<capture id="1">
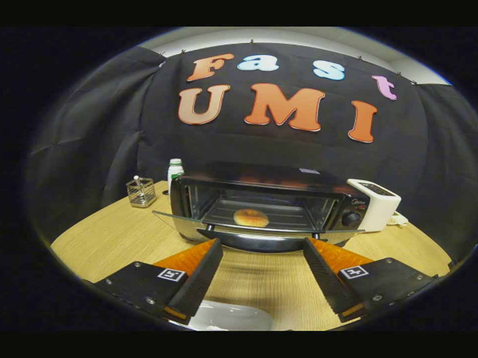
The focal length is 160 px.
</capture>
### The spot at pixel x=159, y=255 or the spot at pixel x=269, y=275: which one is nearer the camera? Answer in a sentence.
The spot at pixel x=159, y=255 and the spot at pixel x=269, y=275 differ in depth, and the closer of them is the spot at pixel x=269, y=275.

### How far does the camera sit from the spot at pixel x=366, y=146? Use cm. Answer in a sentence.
The camera's distance to the spot at pixel x=366, y=146 comes out to 61.3 cm.

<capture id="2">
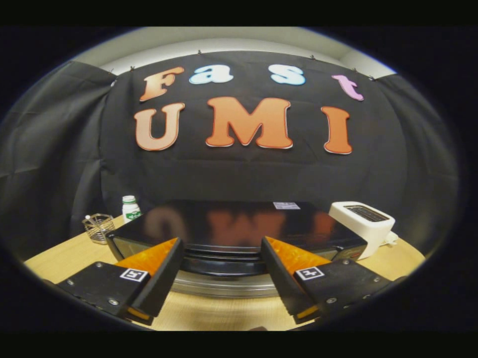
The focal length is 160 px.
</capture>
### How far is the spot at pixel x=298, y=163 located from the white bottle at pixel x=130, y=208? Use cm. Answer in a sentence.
Measured point to point, the spot at pixel x=298, y=163 and the white bottle at pixel x=130, y=208 are 63.3 cm apart.

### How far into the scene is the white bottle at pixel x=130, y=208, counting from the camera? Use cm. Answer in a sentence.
Measured from the camera, the white bottle at pixel x=130, y=208 is 37.1 cm away.

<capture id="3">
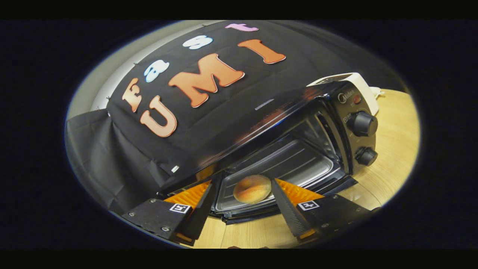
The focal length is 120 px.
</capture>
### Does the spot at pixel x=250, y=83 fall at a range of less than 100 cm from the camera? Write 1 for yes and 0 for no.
1

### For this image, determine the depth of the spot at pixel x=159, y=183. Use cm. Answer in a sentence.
The distance between the lens and the spot at pixel x=159, y=183 is 80.0 cm.

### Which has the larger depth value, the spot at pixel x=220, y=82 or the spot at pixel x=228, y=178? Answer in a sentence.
Depth comparison of the spot at pixel x=220, y=82 and the spot at pixel x=228, y=178: the farther is the spot at pixel x=220, y=82.

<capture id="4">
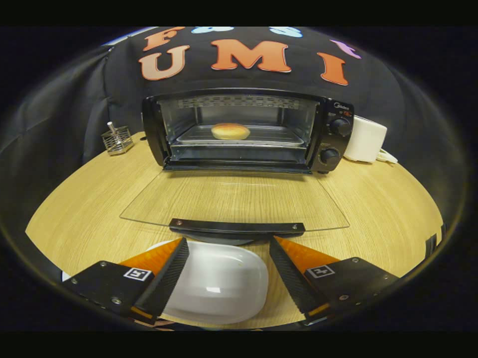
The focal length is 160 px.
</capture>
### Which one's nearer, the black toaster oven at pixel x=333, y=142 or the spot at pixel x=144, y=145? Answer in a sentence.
Depth-wise, of the black toaster oven at pixel x=333, y=142 and the spot at pixel x=144, y=145, the nearer is the black toaster oven at pixel x=333, y=142.

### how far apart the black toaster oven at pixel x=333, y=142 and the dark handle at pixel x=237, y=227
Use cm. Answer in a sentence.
The actual distance between the black toaster oven at pixel x=333, y=142 and the dark handle at pixel x=237, y=227 is close to 23.7 cm.

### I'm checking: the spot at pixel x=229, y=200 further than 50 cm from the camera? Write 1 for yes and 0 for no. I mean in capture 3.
0

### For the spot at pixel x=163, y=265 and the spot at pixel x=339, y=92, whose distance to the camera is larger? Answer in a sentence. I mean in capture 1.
Given the spot at pixel x=163, y=265 and the spot at pixel x=339, y=92, the farther one from the lens is the spot at pixel x=339, y=92.

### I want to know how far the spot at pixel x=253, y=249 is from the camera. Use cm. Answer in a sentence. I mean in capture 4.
The spot at pixel x=253, y=249 lies at roughly 18.2 cm from the camera.

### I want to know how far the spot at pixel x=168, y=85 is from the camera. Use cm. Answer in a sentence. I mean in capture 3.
The camera's distance to the spot at pixel x=168, y=85 comes out to 55.8 cm.

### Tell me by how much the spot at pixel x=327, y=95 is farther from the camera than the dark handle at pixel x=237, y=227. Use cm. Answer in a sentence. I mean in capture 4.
Compared with the dark handle at pixel x=237, y=227, the spot at pixel x=327, y=95 is farther from the lens by 42.5 cm.

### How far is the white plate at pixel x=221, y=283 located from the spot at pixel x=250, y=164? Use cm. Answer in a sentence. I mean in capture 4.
The real-world distance between the white plate at pixel x=221, y=283 and the spot at pixel x=250, y=164 is approximately 24.0 cm.

